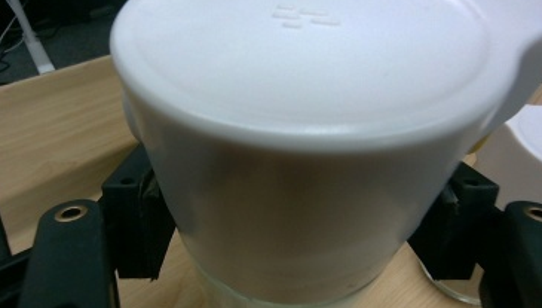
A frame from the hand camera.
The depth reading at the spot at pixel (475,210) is 0.076 m.
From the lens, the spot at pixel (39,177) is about 0.230 m away.
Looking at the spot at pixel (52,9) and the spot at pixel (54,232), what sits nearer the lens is the spot at pixel (54,232).
